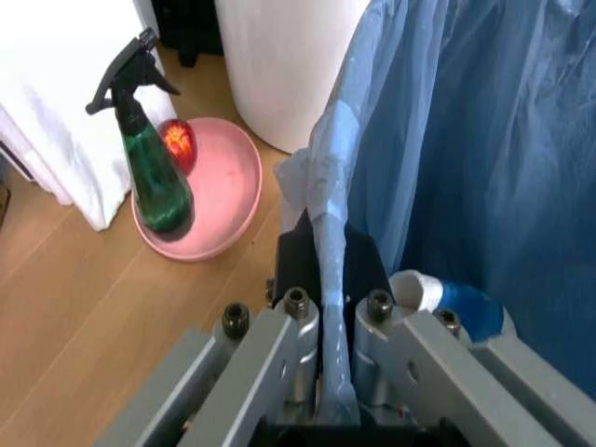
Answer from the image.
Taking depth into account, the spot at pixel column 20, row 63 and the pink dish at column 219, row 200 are 26 cm apart.
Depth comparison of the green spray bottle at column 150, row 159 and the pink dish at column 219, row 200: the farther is the pink dish.
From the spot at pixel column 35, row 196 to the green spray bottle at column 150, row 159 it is 28 cm.
